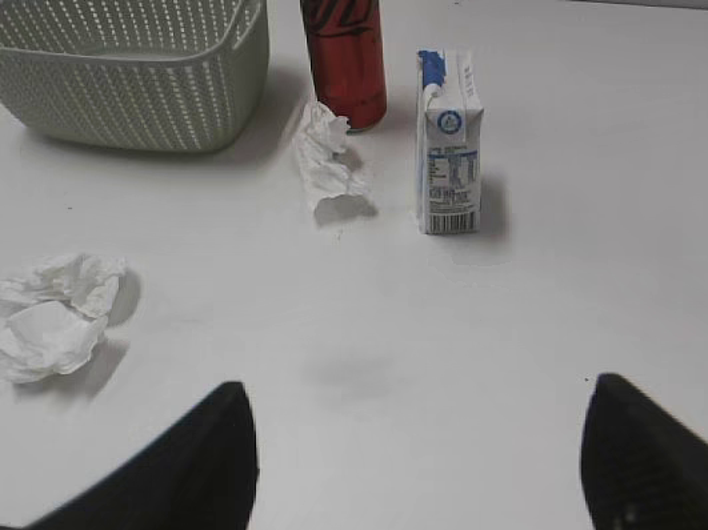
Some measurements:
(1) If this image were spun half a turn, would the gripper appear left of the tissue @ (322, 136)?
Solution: Yes.
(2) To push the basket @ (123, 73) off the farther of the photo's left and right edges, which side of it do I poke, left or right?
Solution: Left.
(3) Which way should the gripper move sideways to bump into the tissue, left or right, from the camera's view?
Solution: Left.
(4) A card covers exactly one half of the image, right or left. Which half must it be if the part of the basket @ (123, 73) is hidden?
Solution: Left.
